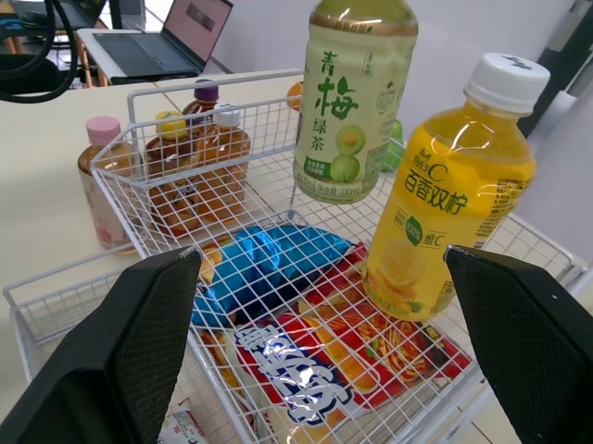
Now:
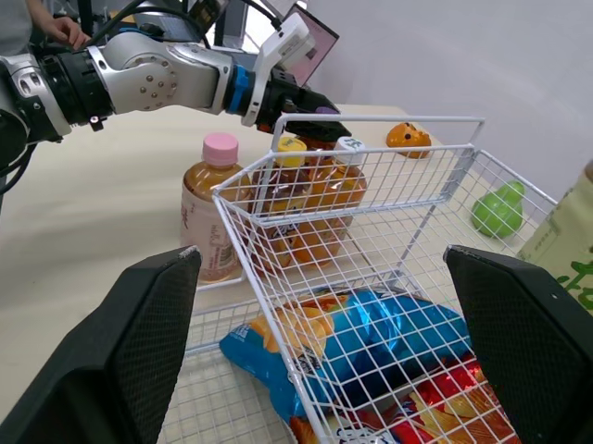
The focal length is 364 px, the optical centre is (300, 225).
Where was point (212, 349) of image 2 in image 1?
hidden
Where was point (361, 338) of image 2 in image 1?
[251, 265]
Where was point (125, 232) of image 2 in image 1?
[38, 226]
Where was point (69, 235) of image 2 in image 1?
out of view
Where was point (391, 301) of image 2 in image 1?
[276, 233]
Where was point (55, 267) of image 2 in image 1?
out of view
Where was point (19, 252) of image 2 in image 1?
out of view
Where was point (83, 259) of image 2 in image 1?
out of view
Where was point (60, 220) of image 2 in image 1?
out of view
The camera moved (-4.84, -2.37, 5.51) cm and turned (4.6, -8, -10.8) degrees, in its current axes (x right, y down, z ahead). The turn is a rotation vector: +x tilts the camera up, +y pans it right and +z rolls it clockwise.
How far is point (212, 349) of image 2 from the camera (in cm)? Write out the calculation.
In image 1: hidden, so can't triangulate
Estimated depth ≈ 32.8 cm
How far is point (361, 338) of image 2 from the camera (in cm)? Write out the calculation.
In image 1: (251, 265)
Lens distortion: small
Corrected for the turn = (251, 265) rotated by (-4.6, 8, 10.8) degrees = (292, 289)
Parallax in x = 292 − 361 = -69 px
Pixels from centre = 292 − 300 = -8 px
Depth = (focal length × move right − pixels from centre × move ahead) / parallax = (364 × (-4.84) − (-8) × 5.51) / (-69) = (-1761.76 − (-44.08)) / (-69) = -1717.68 / (-69) = 24.9 cm
